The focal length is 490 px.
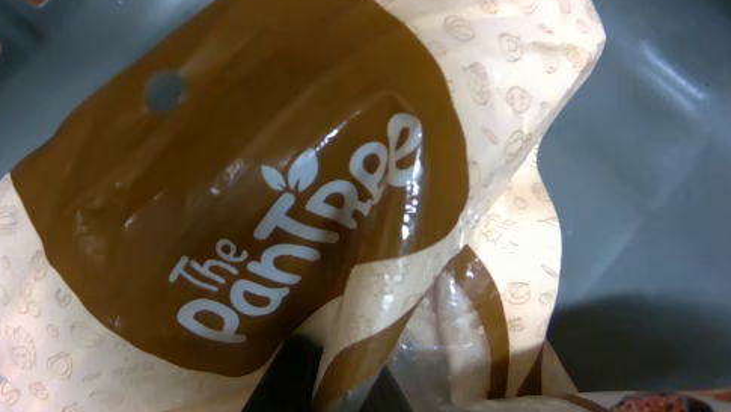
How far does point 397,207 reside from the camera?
78 mm

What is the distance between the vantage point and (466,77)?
8.3 centimetres

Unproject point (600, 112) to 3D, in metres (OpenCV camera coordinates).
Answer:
(0.058, -0.023, 0.125)

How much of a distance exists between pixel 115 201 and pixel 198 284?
0.02 metres

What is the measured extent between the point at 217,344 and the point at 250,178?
0.03 meters

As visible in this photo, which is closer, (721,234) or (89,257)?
(89,257)

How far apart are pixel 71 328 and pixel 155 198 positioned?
0.03 m

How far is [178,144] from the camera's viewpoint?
0.288ft

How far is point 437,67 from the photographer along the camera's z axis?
0.272 feet

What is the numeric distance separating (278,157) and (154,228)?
2.8cm

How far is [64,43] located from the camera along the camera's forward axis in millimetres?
109

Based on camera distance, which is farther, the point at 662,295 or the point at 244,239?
the point at 662,295

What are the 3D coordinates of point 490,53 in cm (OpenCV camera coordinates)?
(2.1, -2.6, 8.5)

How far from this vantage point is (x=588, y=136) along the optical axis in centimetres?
12.5

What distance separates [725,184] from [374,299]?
0.10 metres

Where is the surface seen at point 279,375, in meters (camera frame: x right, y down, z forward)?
(-0.013, 0.026, 0.076)

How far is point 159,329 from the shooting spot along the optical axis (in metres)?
0.09

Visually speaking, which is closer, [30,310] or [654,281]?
[30,310]

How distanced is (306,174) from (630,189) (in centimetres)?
8.6

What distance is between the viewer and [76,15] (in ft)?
0.36

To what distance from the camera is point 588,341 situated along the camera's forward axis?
0.12 metres
